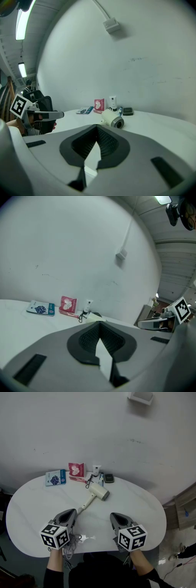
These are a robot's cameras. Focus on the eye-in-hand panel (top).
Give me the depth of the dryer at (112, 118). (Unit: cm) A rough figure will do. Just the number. 25
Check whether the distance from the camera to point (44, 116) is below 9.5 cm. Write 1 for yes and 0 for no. 0
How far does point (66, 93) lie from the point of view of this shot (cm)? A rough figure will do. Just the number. 74
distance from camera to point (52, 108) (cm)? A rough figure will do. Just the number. 86
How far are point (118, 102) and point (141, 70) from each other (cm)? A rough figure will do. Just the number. 26
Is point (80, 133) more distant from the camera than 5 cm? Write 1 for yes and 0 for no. 1
